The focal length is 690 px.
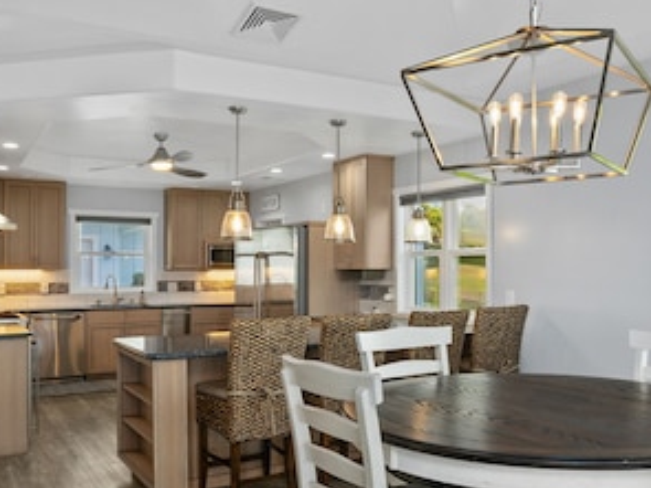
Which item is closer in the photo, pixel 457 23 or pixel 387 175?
pixel 457 23

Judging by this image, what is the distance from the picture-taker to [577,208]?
4.49m

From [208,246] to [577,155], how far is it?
766cm

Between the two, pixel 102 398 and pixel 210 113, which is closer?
pixel 210 113

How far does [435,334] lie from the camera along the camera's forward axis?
2.93m

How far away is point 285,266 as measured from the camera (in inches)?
273

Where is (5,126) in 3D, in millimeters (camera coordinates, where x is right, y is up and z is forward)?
(-2264, 818, 5188)

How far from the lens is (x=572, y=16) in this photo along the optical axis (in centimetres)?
361

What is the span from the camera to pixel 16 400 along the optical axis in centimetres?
492

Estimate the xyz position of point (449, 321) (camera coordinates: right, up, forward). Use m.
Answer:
(0.78, -0.49, 4.25)

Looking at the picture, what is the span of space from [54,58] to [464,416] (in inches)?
137

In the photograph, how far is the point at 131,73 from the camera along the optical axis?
417 cm

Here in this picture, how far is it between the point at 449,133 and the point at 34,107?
118 inches

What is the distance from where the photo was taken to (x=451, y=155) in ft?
19.5

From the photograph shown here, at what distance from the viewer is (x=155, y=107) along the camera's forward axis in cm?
455

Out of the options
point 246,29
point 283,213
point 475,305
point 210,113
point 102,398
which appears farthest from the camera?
point 283,213

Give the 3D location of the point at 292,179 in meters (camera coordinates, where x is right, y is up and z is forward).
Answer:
(-0.37, 0.75, 8.49)

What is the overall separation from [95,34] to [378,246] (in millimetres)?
3237

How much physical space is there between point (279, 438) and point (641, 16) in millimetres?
3043

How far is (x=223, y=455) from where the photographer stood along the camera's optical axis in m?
4.19

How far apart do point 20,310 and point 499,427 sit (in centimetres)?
712

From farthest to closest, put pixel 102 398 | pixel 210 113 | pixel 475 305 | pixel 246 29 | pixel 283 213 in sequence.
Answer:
pixel 283 213
pixel 102 398
pixel 475 305
pixel 210 113
pixel 246 29

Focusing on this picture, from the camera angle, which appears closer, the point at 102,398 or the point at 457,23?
the point at 457,23
